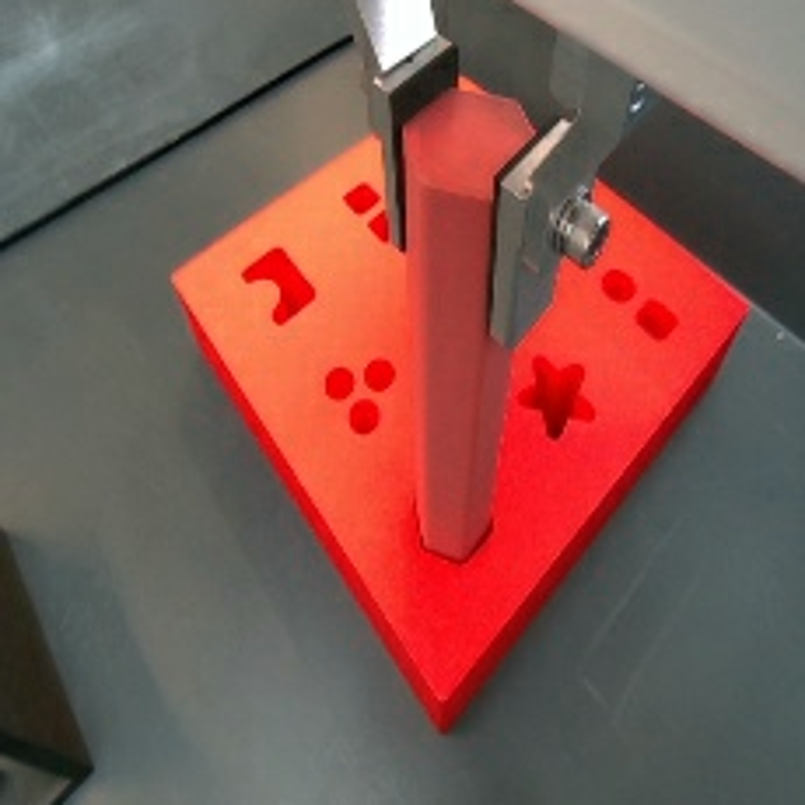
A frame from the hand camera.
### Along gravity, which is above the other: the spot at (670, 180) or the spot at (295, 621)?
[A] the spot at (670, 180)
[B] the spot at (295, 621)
[A] the spot at (670, 180)

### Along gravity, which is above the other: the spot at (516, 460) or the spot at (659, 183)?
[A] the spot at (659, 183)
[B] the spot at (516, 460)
[B] the spot at (516, 460)

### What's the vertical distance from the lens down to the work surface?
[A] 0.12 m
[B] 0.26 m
[B] 0.26 m

